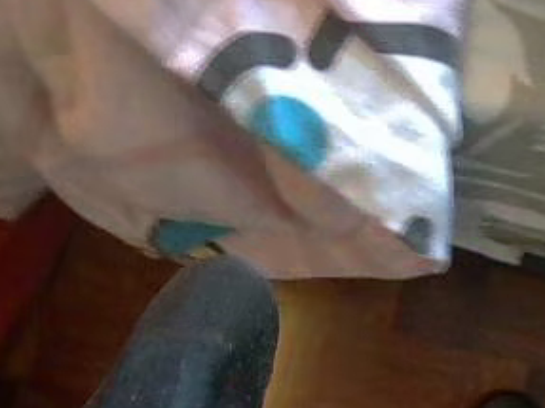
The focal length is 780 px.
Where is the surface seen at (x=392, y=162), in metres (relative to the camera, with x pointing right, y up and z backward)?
(0.038, 0.013, -0.237)

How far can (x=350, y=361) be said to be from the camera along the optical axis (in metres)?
0.666

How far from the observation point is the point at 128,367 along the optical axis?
0.241 ft

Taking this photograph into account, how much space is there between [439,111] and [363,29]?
0.117 ft

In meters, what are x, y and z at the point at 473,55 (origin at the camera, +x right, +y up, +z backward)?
(0.064, 0.047, -0.239)

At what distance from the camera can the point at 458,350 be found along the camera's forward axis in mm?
650

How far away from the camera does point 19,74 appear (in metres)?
0.296

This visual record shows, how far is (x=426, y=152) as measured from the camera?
0.791ft

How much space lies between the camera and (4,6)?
264 mm

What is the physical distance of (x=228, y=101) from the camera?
0.228m

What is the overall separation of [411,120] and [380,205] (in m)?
0.029

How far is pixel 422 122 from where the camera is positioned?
24.0 cm

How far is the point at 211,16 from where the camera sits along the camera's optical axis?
0.732 feet

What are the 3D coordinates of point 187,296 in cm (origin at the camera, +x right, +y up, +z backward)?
(-0.9, -1.1, -8.8)
